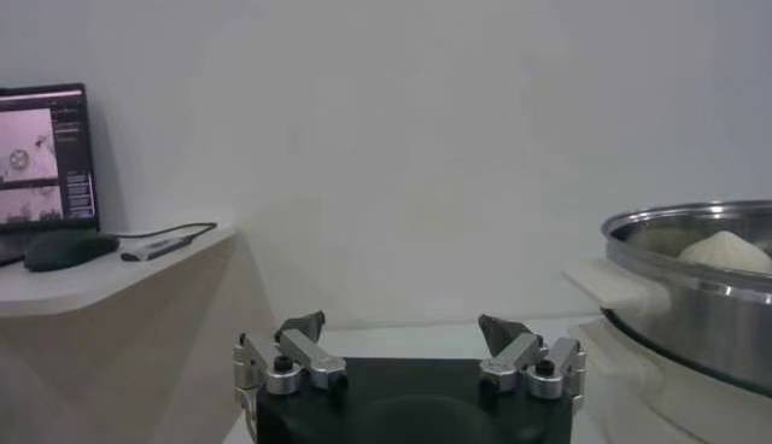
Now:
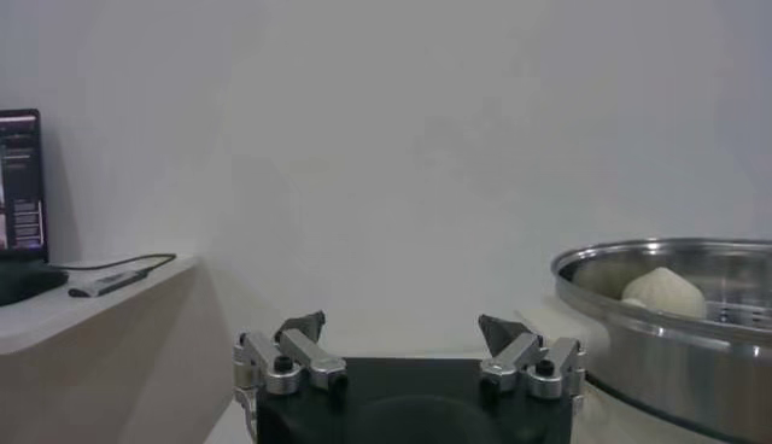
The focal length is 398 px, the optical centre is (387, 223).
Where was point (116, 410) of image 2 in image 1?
[167, 370]
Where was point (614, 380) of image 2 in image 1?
[672, 343]
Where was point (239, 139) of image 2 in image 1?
[274, 107]
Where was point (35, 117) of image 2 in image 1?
[82, 91]
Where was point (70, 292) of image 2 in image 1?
[122, 256]
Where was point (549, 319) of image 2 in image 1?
[602, 280]
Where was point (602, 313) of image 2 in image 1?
[662, 273]
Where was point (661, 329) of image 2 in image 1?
[729, 288]
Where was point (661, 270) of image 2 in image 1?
[724, 234]
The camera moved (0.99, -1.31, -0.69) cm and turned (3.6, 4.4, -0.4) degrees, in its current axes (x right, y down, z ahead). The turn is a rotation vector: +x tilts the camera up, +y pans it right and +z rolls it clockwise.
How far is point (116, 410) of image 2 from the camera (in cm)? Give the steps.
Match in image 1: (167, 370)
Lens distortion: small
With the camera's turn undone = (167, 370) rotated by (-3.6, -4.4, 0.4) degrees = (117, 405)
Parallax in y = 405 - 410 = -5 px, too small to triangulate
Estimated depth ≈ 71.8 cm
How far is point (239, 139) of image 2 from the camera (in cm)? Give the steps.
Match in image 1: (274, 107)
Lens distortion: small
With the camera's turn undone = (274, 107) rotated by (-3.6, -4.4, 0.4) degrees = (243, 130)
Parallax in y = 130 - 139 = -9 px, too small to triangulate
Estimated depth ≈ 65.6 cm
